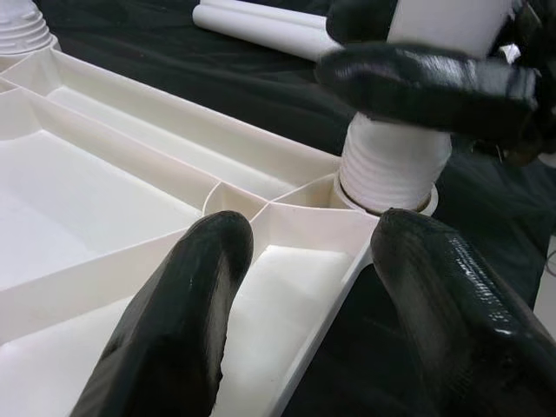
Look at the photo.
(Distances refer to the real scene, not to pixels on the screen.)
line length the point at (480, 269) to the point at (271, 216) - 14.4 centimeters
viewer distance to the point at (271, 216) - 20.2 centimeters
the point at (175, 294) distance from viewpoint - 6.2 centimeters
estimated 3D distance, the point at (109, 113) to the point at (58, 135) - 5.1 centimeters
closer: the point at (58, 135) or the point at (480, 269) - The point at (480, 269)
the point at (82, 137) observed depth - 27.4 centimeters
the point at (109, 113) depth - 32.5 centimeters
